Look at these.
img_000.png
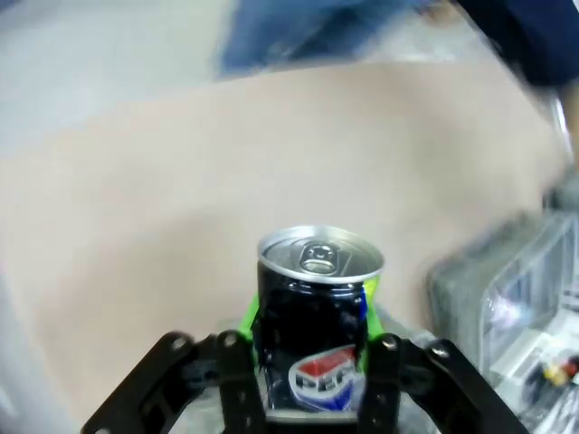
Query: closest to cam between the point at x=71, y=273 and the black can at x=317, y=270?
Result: The black can at x=317, y=270.
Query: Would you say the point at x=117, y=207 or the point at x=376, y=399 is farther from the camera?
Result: The point at x=117, y=207.
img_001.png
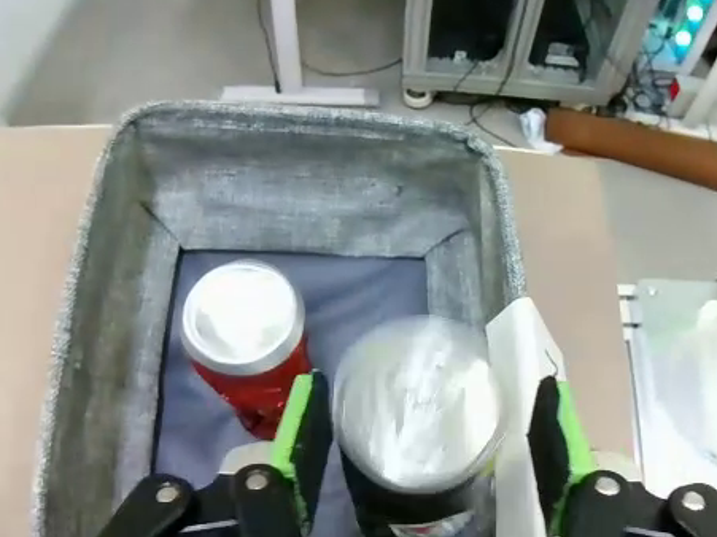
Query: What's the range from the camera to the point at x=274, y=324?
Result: 22.5 centimetres.
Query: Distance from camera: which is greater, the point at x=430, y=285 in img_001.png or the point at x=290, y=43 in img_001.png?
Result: The point at x=290, y=43 in img_001.png.
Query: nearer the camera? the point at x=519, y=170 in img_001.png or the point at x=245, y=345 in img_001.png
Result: The point at x=245, y=345 in img_001.png.
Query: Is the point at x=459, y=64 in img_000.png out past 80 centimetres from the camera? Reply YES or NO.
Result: NO.
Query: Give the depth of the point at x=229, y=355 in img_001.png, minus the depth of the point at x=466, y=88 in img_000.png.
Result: -22.9 centimetres.
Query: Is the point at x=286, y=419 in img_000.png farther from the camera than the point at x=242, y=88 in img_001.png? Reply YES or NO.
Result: NO.
